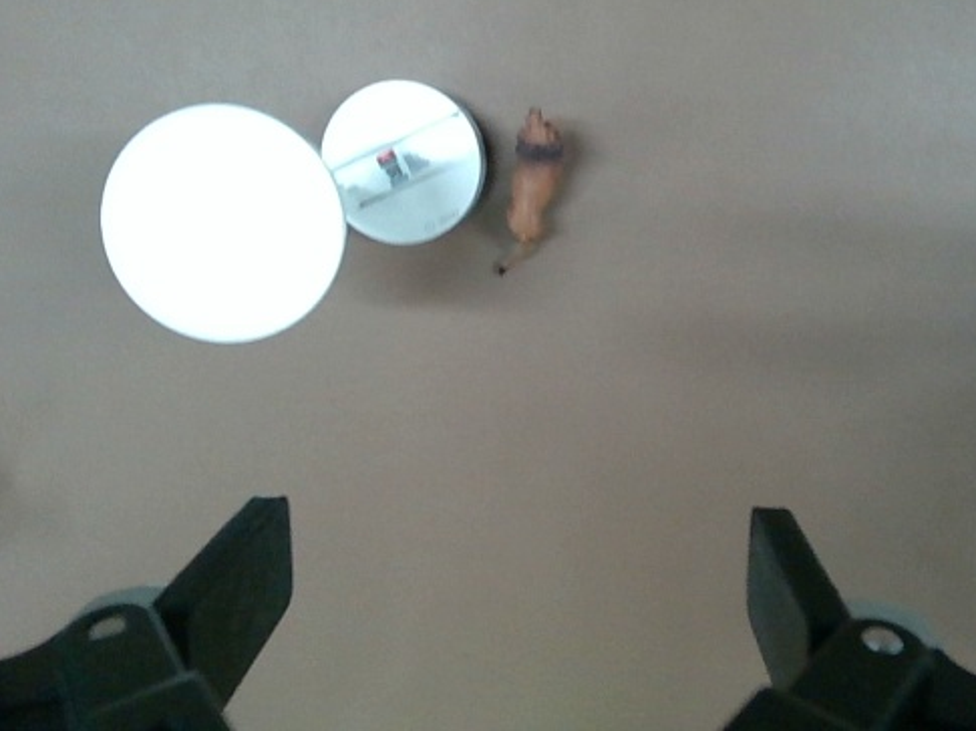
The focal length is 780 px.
Q1. For the next grasp on the white round disc at column 226, row 232, shift left or shift right?
A1. left

Q2. In the approach direction, what's the distance between the fingertips and the white round disc at column 226, row 232?
A2. approximately 9.1 inches

